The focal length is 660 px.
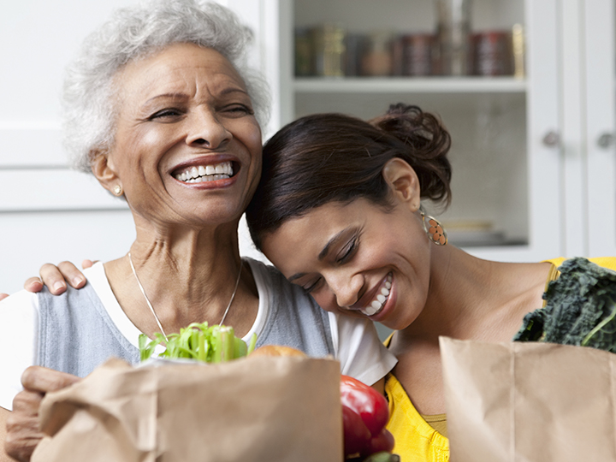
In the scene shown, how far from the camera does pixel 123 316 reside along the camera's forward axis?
3.32 ft

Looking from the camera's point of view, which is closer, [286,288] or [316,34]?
[286,288]

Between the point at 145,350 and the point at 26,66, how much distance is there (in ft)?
3.08

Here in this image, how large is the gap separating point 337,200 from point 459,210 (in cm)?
110

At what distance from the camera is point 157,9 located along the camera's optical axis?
41.7 inches

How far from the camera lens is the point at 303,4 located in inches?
73.2

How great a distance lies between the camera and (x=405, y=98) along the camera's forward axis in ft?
6.39

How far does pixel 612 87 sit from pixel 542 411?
1.64 meters

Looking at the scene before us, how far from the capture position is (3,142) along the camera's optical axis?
53.9 inches

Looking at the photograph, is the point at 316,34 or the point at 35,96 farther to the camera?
the point at 316,34

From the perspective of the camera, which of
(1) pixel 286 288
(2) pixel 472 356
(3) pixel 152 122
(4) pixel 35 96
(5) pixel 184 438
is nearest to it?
(5) pixel 184 438

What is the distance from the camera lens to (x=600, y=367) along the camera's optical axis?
55 centimetres

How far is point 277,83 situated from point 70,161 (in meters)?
0.55

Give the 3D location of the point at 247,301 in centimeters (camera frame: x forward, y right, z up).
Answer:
(112, -10, -12)

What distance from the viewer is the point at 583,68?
6.27 feet

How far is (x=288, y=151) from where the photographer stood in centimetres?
106

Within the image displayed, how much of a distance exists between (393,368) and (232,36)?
64cm

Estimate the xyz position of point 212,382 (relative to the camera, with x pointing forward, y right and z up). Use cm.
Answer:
(46, -7, -10)

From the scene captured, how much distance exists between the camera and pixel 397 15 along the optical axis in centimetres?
204

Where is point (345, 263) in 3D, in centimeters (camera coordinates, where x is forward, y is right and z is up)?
(102, 6, -5)

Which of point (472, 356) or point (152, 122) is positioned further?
point (152, 122)

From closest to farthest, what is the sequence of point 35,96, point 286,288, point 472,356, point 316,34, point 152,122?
1. point 472,356
2. point 152,122
3. point 286,288
4. point 35,96
5. point 316,34

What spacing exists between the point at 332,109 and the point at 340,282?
1.01 m
